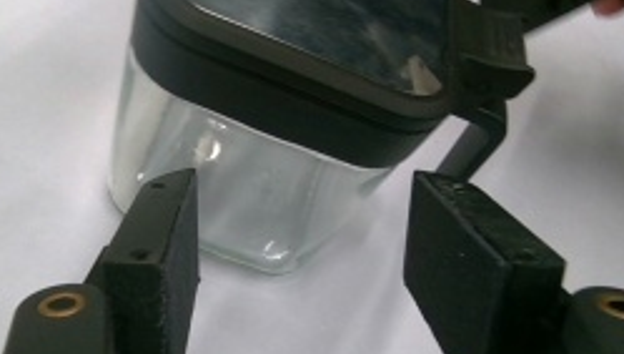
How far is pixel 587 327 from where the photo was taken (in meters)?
0.068

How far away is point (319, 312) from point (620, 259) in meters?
0.152

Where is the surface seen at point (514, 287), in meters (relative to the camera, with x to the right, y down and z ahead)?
(0.027, 0.015, 0.076)

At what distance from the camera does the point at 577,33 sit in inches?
14.11

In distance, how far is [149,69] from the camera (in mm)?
115

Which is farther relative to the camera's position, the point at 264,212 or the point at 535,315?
the point at 264,212

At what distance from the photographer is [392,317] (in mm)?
187

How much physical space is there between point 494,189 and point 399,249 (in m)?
0.065

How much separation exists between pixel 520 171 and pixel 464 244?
18.8cm

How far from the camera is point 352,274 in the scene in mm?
190

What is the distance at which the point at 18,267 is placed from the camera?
0.476 feet

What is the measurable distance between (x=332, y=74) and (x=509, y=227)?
4.6 cm

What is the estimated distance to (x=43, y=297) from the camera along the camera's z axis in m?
0.067

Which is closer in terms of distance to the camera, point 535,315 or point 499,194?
point 535,315

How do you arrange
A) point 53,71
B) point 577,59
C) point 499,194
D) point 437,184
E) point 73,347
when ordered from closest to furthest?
point 73,347 < point 437,184 < point 53,71 < point 499,194 < point 577,59

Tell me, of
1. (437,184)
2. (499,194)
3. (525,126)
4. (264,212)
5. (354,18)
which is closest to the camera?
(437,184)

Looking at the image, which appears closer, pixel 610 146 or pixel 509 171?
pixel 509 171

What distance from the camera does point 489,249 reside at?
0.264 feet

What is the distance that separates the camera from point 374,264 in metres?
0.196

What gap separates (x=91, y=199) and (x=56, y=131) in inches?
1.13

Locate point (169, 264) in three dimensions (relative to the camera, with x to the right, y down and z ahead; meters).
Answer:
(-0.020, 0.012, 0.074)

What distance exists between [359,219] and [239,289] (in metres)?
0.058

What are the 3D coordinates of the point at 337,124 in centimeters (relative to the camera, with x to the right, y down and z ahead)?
(0.5, -1.1, 11.7)
